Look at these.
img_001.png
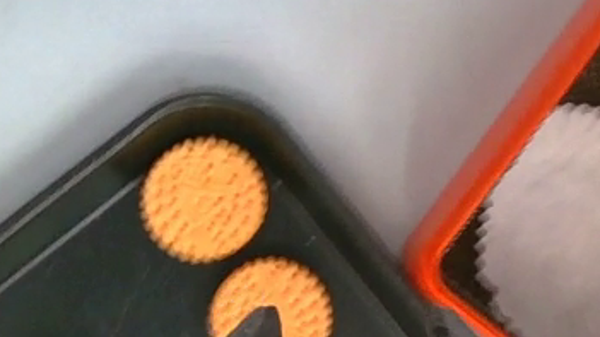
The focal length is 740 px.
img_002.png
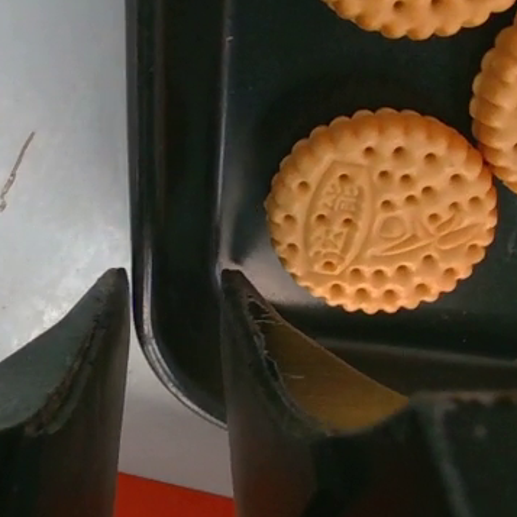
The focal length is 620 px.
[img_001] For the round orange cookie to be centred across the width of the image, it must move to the right.
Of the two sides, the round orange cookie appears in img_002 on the right.
